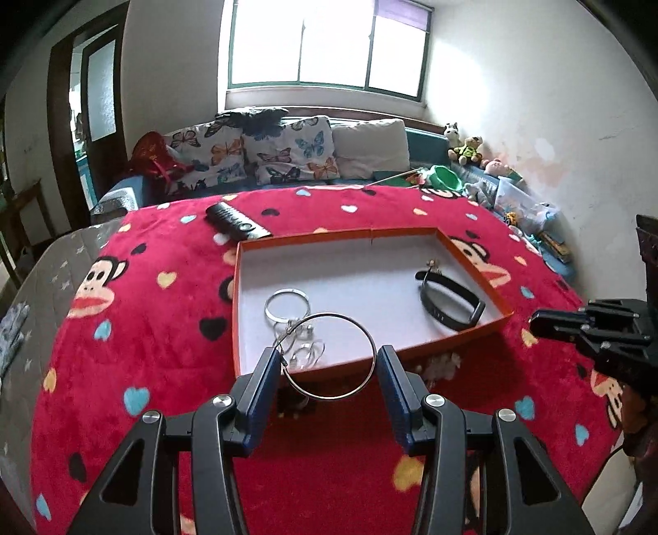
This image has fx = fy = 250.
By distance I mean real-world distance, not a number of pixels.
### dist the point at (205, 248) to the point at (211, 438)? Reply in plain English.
A straight line from the point at (205, 248) to the point at (211, 438) would be 33.1 cm long.

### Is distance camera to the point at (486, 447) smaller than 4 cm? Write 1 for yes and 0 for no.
0

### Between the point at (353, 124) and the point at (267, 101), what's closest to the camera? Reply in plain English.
The nearer to the camera, of the point at (353, 124) and the point at (267, 101), is the point at (353, 124).

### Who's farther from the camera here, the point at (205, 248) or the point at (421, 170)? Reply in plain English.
Ranking the point at (205, 248) and the point at (421, 170) by depth, the farther comes out as the point at (421, 170).

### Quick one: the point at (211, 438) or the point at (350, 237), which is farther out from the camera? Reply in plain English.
Between the point at (350, 237) and the point at (211, 438), the one lying at greater depth is the point at (350, 237).

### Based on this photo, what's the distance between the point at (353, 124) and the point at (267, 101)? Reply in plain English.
The point at (353, 124) and the point at (267, 101) are 94.6 cm apart.

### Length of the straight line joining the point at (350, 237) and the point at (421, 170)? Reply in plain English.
The 3D distance between the point at (350, 237) and the point at (421, 170) comes to 158.0 cm.

